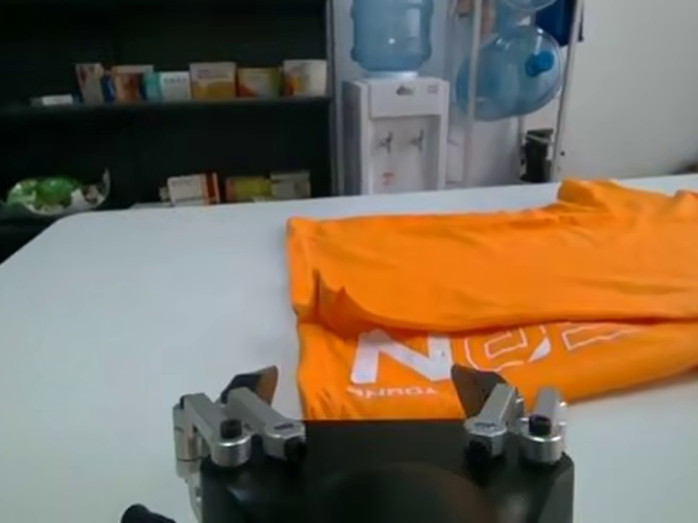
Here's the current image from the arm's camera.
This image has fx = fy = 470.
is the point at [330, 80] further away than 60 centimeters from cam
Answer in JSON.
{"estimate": true}
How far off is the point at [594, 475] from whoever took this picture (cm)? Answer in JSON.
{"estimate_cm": 20.8}
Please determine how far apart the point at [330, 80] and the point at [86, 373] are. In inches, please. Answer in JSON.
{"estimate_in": 56.8}
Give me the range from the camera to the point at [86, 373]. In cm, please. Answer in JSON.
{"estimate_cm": 28.7}
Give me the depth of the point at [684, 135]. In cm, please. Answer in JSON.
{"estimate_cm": 215.1}
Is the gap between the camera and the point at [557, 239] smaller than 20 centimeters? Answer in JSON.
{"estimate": false}
